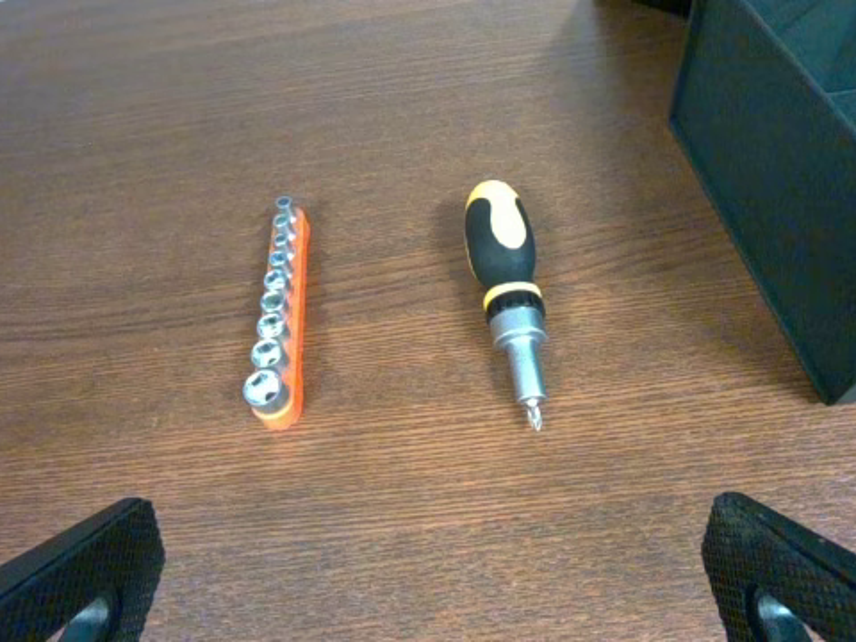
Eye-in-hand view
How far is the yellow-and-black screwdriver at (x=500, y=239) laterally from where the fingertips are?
2.8 centimetres to the right

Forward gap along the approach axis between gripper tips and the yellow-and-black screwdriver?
16.7 centimetres

